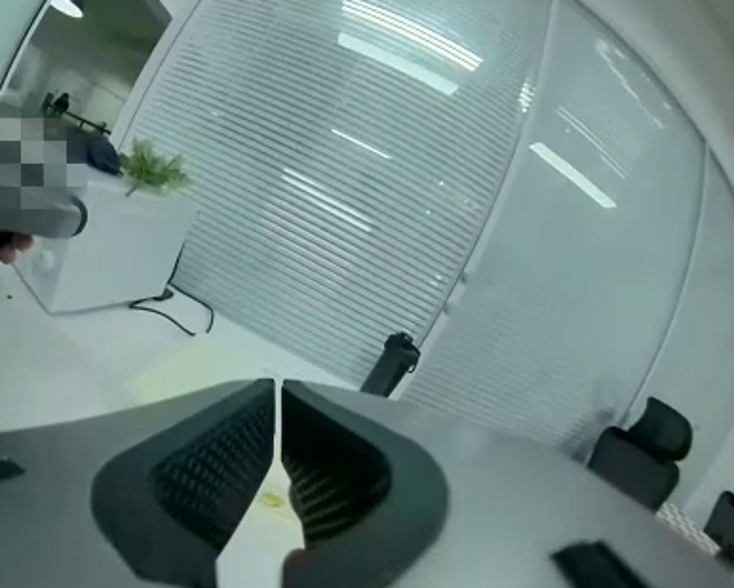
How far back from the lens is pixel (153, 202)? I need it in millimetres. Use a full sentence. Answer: Pixel (153, 202) is at a depth of 402 mm.
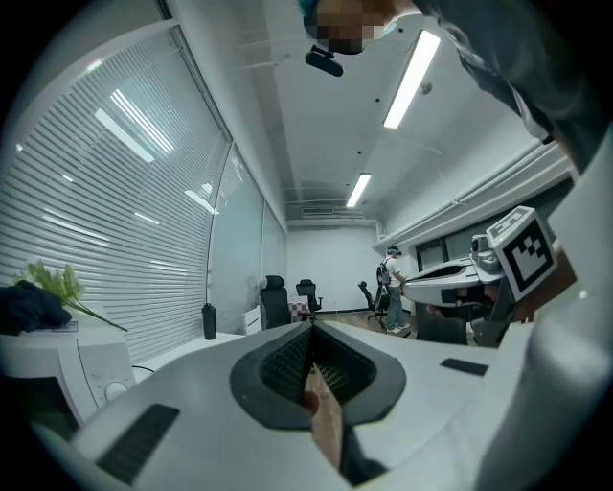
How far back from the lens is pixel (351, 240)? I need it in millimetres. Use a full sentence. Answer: Pixel (351, 240) is at a depth of 4280 mm.
